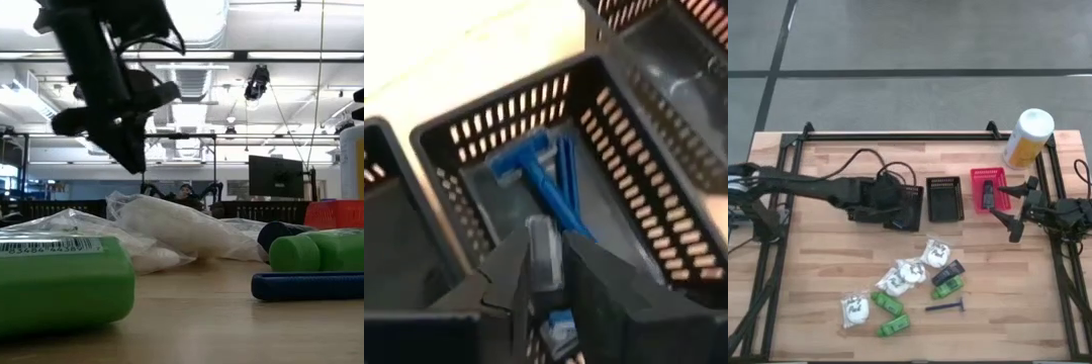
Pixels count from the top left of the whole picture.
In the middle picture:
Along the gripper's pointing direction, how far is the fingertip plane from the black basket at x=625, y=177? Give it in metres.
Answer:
Approximately 0.090 m.
